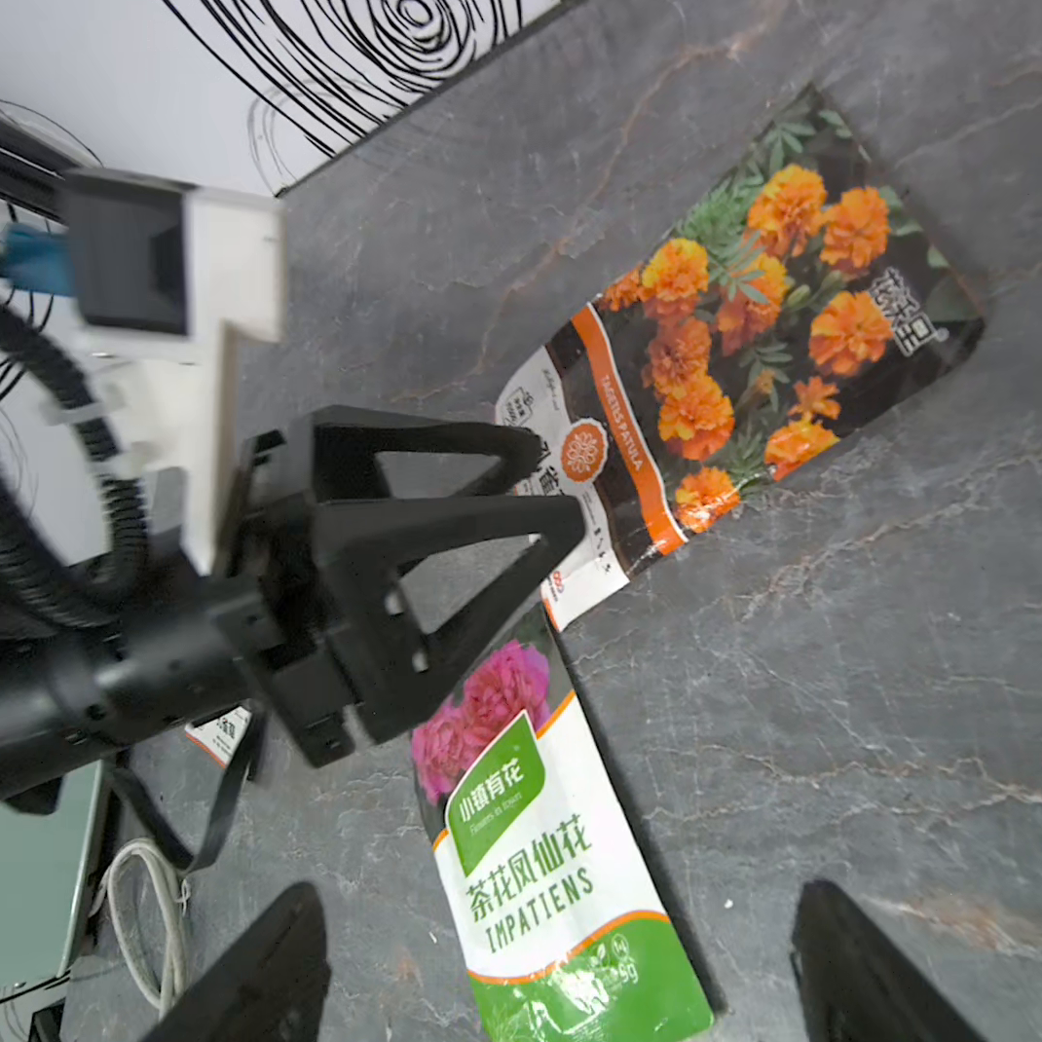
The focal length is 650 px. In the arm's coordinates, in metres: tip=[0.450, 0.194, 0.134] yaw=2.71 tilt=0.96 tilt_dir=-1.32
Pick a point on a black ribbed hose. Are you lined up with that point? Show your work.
Black ribbed hose: at (73, 601)
Spot straight below the gripper: (856, 814)
Error right in the picture ≈ -0.143 m
Error up in the picture ≈ 0.051 m
Picture right, in the arm's axes = (cos(yaw), sin(yaw)) = (cos(2.71), sin(2.71)) = (-0.908, 0.418)
Picture up, in the arm's axes = (-sin(yaw), cos(yaw)) = (-0.418, -0.908)
Move = error right × picture right + error up × picture up = -0.143 × (-0.908, 0.418) + 0.051 × (-0.418, -0.908) = (0.109, -0.106) m
Target = tip + move = (0.450, 0.194) + (0.109, -0.106) = (0.559, 0.088) m
Length of the move = √(0.109² + (-0.106)²) = 0.152 m
Lined up (within 0.02 m)? 0.152 ≥ 0.02, so no
